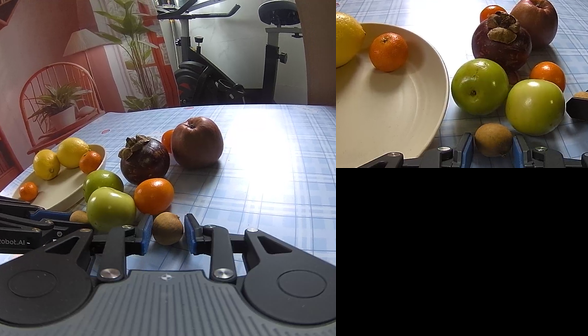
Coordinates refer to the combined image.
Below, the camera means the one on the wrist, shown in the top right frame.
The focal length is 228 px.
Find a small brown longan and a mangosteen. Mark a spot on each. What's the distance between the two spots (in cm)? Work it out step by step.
Small brown longan: pixel (493, 139), depth ≈ 14.2 cm
Mangosteen: pixel (501, 44), depth ≈ 19.8 cm
Offset in the image plane ≈ 7.1 cm
Depth offset = 19.8 − 14.2 = 5.6 cm
Straight-line distance = √(offset in the image plane² + depth offset²) = √(7.1² + 5.6²) = 9.0 cm
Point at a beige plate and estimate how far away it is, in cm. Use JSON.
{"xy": [374, 110], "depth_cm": 17.1}
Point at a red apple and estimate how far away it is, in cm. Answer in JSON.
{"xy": [534, 21], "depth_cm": 24.2}
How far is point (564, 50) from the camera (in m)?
0.29
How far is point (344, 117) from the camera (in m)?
0.16
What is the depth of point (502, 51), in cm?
20.1
